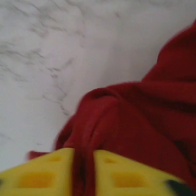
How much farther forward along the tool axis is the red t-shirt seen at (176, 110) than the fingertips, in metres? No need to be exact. 0.05 metres.
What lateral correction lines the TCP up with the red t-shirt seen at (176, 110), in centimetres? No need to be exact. Right by 7 centimetres.
